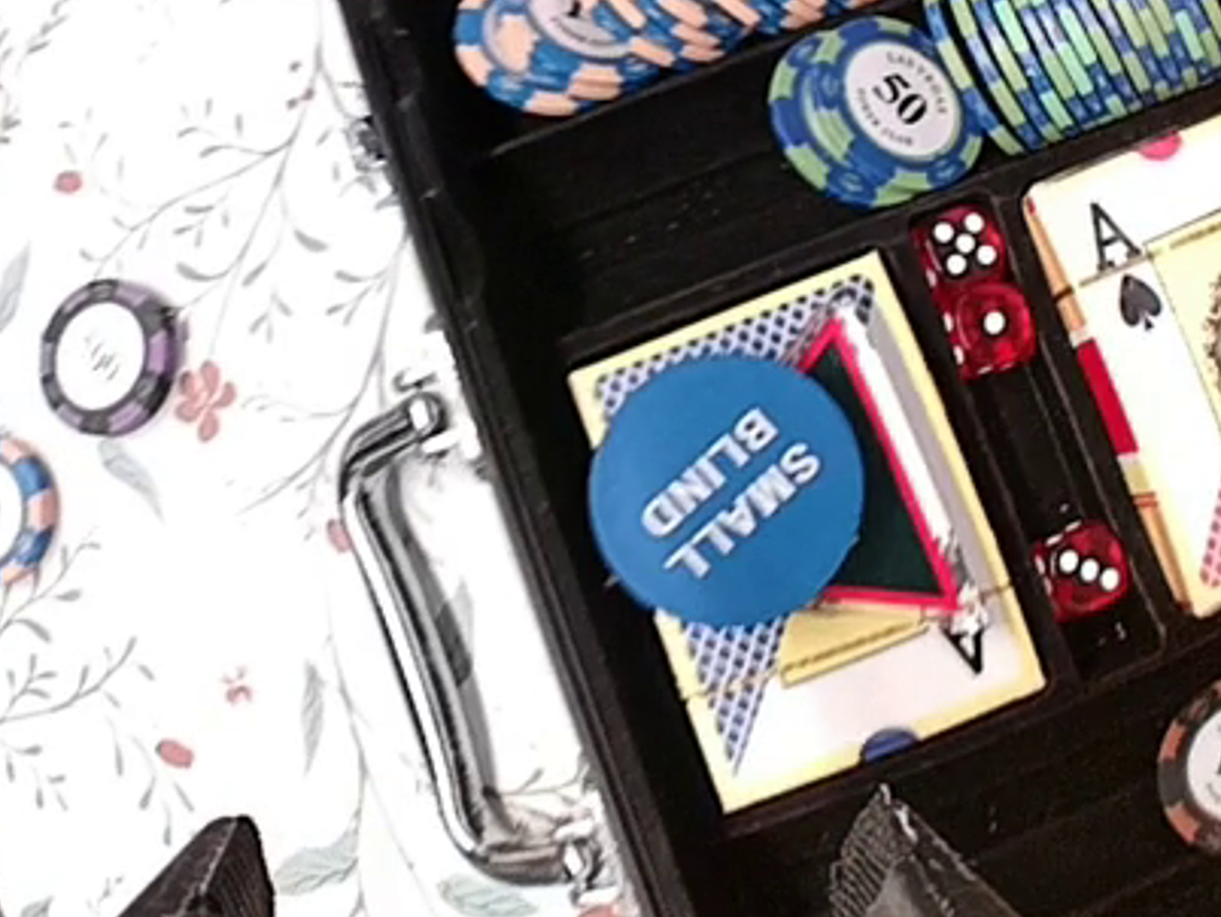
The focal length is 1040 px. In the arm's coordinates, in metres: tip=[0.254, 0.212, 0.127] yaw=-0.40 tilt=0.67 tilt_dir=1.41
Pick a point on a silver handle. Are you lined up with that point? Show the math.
Silver handle: pixel (520, 845)
Where the gripper would land, going straight down: (640, 730)
Offset right in the picture: about -0.031 m
Offset up in the picture: about -0.033 m
Picture right, in the arm's axes = (cos(yaw), sin(yaw)) = (cos(-0.40), sin(-0.40)) = (0.921, -0.389)
Picture up, in the arm's axes = (-sin(yaw), cos(yaw)) = (0.389, 0.921)
Move = offset right * picture right + offset up * picture up = -0.031 * (0.921, -0.389) + (-0.033) * (0.389, 0.921) = (-0.041, -0.018) m
Target = tip + move = (0.254, 0.212) + (-0.041, -0.018) = (0.213, 0.194) m
Distance to move = sqrt((-0.041)^2 + (-0.018)^2) = 0.045 m
Lined up (within 0.02 m)? 0.045 >= 0.02, so no
